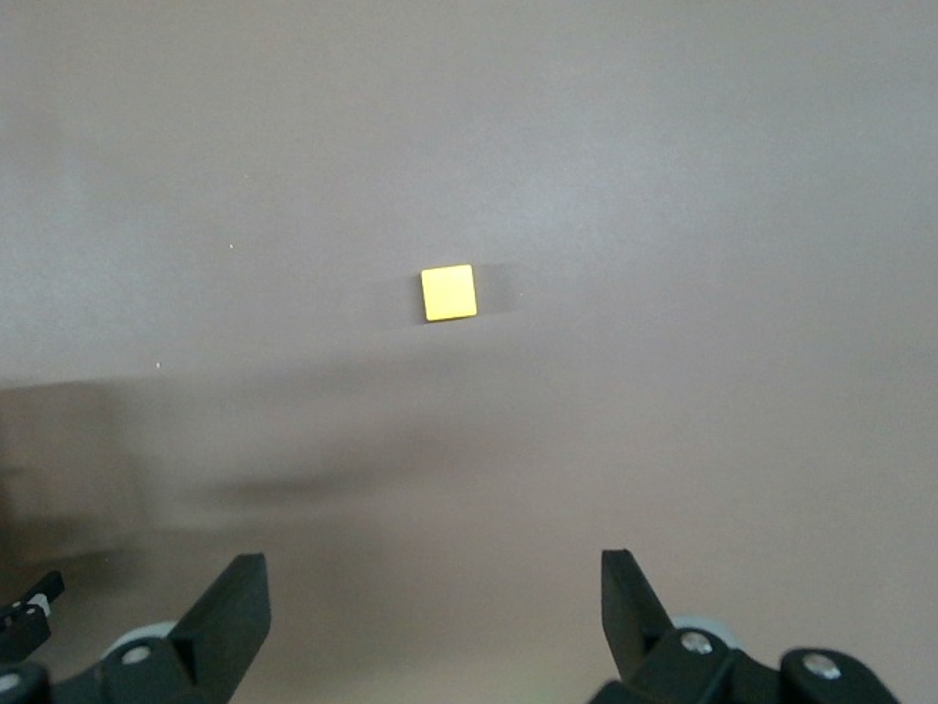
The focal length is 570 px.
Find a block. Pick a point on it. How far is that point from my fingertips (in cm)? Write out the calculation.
Where the fingertips would meet: pixel (435, 560), depth: about 16.4 cm
Block: pixel (449, 292), depth: about 57.2 cm
Ahead = object depth - fingertip depth = 57.2 - 16.4 = 40.8 cm
Right of the fingertips: about -1.3 cm
Down from the fingertips: about -12.2 cm
Distance = sqrt(ahead^2 + right^2 + down^2) = sqrt(40.8^2 + (-1.3)^2 + (-12.2)^2) = 42.6 cm
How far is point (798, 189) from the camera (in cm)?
59.4
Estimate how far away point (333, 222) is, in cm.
59.9
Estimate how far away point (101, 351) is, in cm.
61.9
